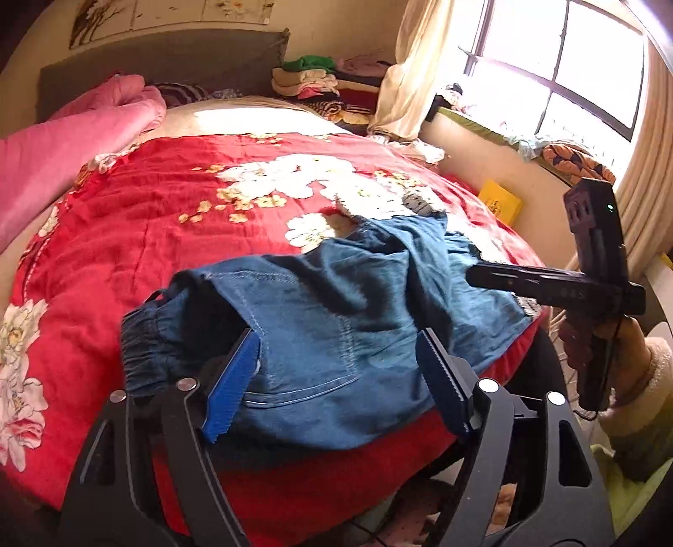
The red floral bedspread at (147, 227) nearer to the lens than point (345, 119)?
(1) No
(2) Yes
2
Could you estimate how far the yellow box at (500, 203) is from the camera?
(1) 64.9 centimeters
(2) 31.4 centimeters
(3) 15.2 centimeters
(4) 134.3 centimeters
4
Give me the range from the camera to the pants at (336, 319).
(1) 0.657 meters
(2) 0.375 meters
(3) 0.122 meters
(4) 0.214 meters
4
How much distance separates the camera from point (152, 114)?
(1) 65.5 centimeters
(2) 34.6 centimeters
1
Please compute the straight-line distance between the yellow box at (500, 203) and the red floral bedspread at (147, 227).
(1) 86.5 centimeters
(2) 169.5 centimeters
2
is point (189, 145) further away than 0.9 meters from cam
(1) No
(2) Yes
1
